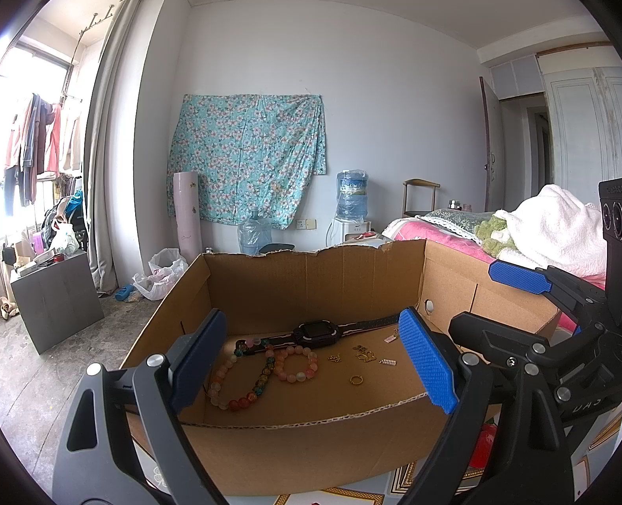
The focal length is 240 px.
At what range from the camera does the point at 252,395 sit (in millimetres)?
179

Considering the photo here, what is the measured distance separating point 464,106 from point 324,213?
8.629 feet

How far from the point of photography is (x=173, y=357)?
0.068 meters

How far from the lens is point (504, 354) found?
2.69 inches

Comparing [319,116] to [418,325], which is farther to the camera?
[319,116]

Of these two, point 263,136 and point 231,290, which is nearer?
point 231,290

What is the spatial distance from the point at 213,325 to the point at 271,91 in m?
2.764

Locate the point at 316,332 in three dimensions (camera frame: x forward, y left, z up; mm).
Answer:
(267, -7, -92)

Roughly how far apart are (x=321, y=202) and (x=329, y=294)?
2202mm

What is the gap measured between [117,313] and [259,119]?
216.3 cm

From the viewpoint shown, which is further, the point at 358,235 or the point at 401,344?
the point at 358,235

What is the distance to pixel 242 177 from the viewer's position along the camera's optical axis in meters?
2.188

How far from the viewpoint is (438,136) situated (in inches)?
96.97

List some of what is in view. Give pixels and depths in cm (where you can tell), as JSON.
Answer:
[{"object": "grey cabinet", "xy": [55, 300]}, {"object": "long multicoloured bead strand", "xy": [248, 384]}, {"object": "rolled mat", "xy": [187, 217], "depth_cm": 186.7}, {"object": "black watch", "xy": [317, 333], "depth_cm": 26.5}, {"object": "floral cloth", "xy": [248, 158], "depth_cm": 218.3}, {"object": "shallow cardboard box", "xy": [311, 442]}]

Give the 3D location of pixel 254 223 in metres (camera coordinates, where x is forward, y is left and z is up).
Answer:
(2.046, 0.488, 0.254)

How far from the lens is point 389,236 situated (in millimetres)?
857

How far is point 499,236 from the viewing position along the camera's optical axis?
0.480 metres

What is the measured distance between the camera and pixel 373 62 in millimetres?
2193
